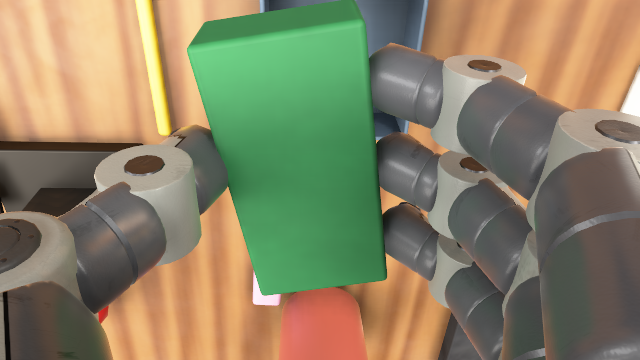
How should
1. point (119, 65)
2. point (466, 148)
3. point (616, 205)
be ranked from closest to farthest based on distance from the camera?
1. point (616, 205)
2. point (466, 148)
3. point (119, 65)

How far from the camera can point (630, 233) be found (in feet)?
0.204

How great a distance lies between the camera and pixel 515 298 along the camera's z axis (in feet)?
0.333

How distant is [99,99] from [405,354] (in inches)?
16.44

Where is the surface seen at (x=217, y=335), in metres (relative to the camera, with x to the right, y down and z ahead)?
(-0.112, 0.170, 0.503)

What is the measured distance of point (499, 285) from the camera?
0.117 meters

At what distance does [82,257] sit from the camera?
0.102 metres

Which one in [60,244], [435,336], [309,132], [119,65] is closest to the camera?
[60,244]

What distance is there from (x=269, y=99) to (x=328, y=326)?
325 millimetres

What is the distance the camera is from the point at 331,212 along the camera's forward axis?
0.158 m

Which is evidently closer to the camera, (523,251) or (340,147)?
(523,251)

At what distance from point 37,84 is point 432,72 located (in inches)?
12.77

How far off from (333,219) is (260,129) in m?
0.042

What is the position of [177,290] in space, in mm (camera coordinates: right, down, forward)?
(-143, 111, 462)

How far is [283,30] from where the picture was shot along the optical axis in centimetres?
12.5

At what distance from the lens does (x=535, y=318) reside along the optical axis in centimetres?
9.2

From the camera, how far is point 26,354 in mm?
74

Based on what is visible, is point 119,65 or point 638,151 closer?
point 638,151

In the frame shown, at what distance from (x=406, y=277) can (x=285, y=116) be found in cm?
36.0

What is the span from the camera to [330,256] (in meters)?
0.169

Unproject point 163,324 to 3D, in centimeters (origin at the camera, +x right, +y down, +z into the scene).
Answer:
(-16.7, 15.4, 49.0)

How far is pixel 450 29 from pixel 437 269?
8.93 inches
